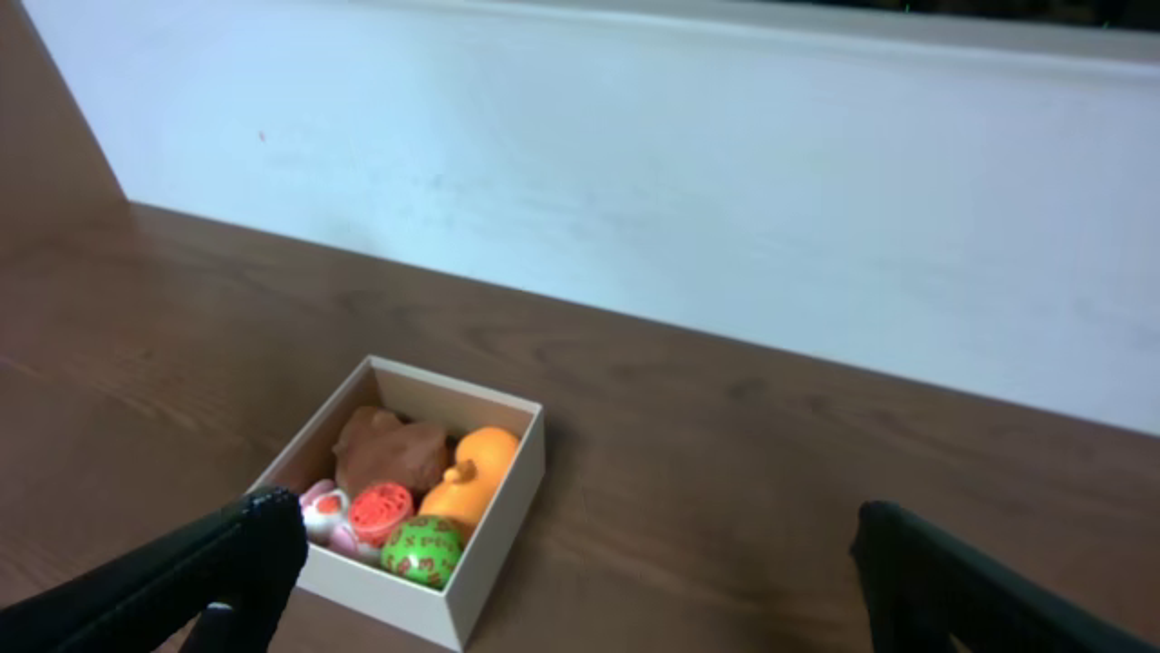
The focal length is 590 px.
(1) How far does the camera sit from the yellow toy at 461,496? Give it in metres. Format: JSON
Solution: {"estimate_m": 0.493}
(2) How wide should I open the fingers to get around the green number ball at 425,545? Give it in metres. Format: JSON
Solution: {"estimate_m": 0.056}
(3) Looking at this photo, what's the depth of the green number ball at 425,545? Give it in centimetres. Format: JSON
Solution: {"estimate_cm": 43.4}
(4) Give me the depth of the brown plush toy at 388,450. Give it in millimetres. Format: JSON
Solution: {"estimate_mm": 516}
